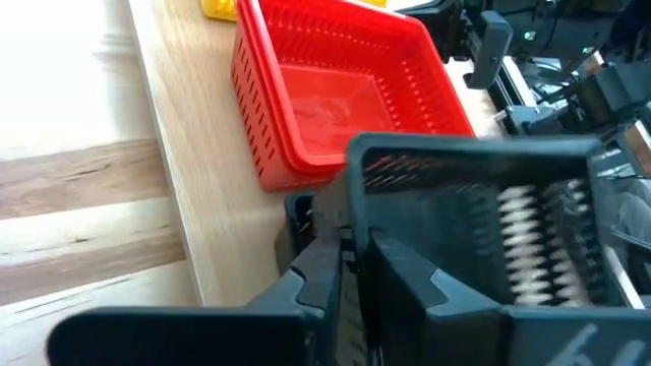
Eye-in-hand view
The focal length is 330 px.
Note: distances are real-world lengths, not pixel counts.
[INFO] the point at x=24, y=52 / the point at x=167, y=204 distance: 13.1 cm
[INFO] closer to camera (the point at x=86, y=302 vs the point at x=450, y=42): the point at x=86, y=302
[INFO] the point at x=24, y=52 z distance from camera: 21.0 cm
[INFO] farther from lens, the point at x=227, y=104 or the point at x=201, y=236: the point at x=227, y=104
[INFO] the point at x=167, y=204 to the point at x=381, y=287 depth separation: 14.0 cm
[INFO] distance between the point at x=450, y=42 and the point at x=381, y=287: 30.5 cm
